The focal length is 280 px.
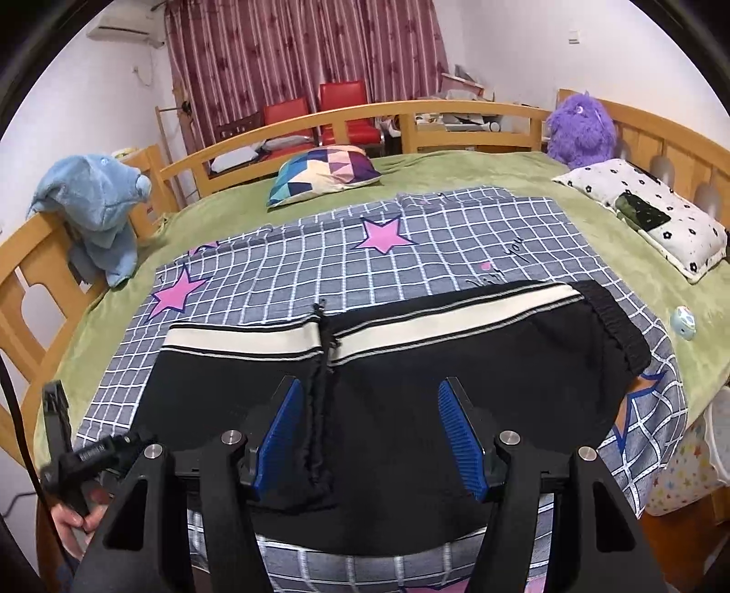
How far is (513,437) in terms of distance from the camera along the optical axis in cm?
7.2

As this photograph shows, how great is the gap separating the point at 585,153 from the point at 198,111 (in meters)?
2.831

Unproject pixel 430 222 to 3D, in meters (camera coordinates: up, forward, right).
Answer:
(0.182, 0.551, 0.122)

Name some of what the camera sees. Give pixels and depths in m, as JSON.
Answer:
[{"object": "pants", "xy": [388, 388], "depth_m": 0.284}, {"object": "blanket", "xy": [456, 246], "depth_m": 0.504}]

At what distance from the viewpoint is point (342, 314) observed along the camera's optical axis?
0.360m

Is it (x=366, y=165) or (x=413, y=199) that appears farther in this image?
(x=366, y=165)

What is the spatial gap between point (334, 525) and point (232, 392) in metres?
0.186

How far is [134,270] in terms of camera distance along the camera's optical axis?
0.682 m

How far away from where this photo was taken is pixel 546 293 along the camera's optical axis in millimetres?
306

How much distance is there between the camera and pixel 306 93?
1.753 meters

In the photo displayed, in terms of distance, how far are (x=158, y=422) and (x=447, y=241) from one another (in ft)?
1.841

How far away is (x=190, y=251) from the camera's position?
0.662 meters

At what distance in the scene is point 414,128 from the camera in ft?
3.259

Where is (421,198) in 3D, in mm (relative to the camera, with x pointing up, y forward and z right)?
(284, 665, 129)

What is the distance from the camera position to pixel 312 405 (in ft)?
0.840

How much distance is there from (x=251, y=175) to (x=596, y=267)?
4.102 ft

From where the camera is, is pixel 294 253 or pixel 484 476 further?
pixel 294 253

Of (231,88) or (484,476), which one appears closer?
(484,476)
